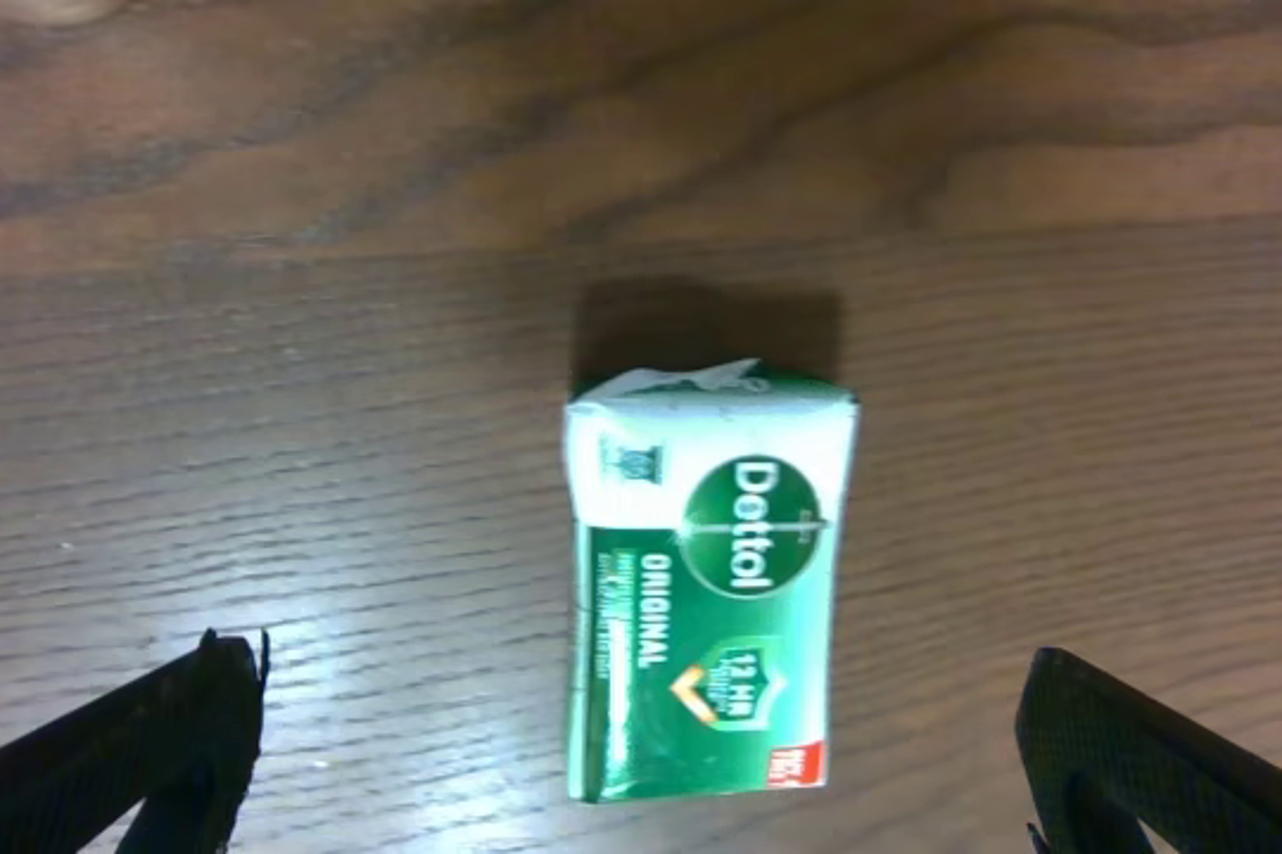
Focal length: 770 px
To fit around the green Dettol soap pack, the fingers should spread 5.0 cm.
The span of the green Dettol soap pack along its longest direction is 8.7 cm.
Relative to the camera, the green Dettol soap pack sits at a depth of 14.3 cm.
